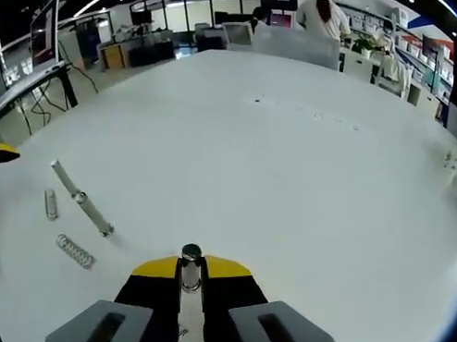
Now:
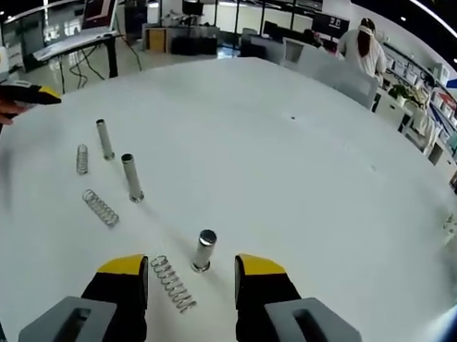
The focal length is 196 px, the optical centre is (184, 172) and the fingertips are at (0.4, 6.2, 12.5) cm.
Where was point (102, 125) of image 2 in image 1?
[59, 167]
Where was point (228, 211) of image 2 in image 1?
[205, 218]
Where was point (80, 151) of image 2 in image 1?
[48, 196]
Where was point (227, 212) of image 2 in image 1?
[203, 219]
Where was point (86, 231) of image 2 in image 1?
[66, 277]
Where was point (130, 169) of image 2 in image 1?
[88, 207]
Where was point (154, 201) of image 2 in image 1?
[126, 231]
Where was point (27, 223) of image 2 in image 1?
[15, 280]
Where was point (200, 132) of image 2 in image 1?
[162, 143]
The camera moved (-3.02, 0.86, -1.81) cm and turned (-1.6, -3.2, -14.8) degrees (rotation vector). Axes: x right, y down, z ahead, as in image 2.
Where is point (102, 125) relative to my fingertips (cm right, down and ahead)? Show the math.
Match in image 1: (59, 167)
Lens distortion: too large to triangulate
Depth ≈ 22.4 cm
Right of the camera ≈ -10.3 cm
Down from the camera ≈ -5.9 cm
Offset = (right, down, depth) − fingertips = (-10.3, -5.9, 22.4) − (0.4, 6.2, 12.5) = (-10.7, -12.1, 9.9) cm
If I closed now, would that point be between the fingertips? no
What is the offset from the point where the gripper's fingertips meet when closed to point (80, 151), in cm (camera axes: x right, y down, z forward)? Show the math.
Match in image 1: (48, 196)
Lens distortion: too large to triangulate
Depth ≈ 25.9 cm
Right of the camera ≈ -15.3 cm
Down from the camera ≈ -3.2 cm
Offset = (right, down, depth) − fingertips = (-15.3, -3.2, 25.9) − (0.4, 6.2, 12.5) = (-15.7, -9.4, 13.4) cm
If I closed now, would that point be between the fingertips? no
